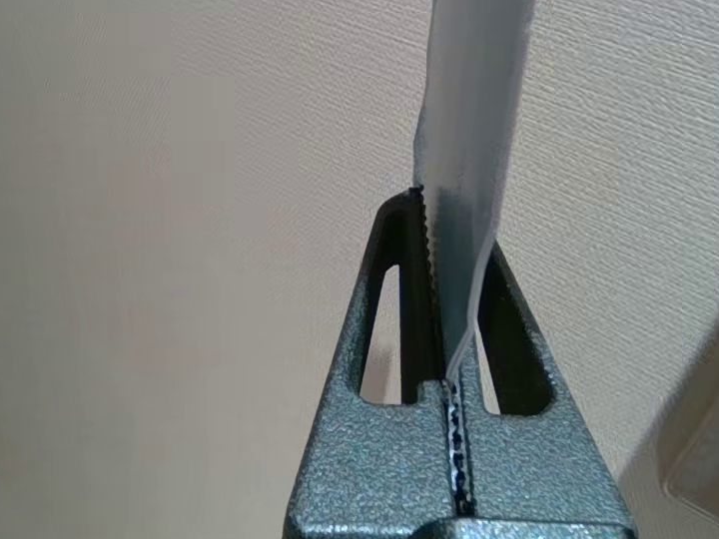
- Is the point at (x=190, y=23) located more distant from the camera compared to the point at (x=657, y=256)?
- yes
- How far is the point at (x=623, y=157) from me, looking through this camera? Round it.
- 13 centimeters
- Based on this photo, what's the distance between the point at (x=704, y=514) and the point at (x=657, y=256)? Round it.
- 7 centimeters
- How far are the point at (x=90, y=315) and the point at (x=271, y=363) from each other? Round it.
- 14 centimeters
